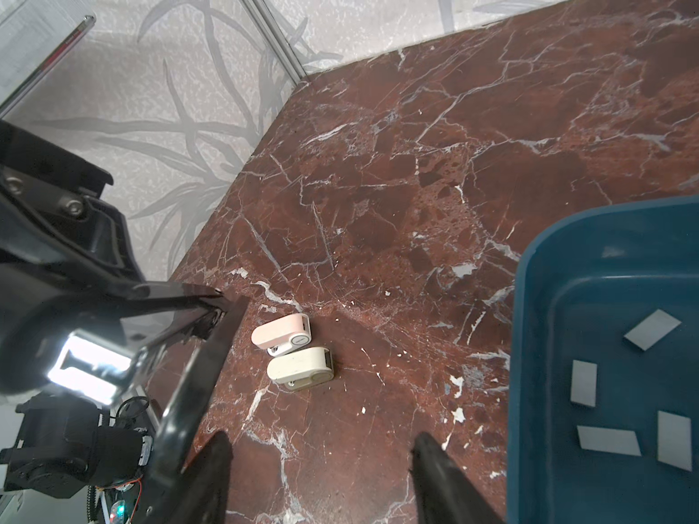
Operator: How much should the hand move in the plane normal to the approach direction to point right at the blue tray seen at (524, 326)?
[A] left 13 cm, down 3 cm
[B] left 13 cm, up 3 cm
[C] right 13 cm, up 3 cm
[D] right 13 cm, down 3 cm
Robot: D
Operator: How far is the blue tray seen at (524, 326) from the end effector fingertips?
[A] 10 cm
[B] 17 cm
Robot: B
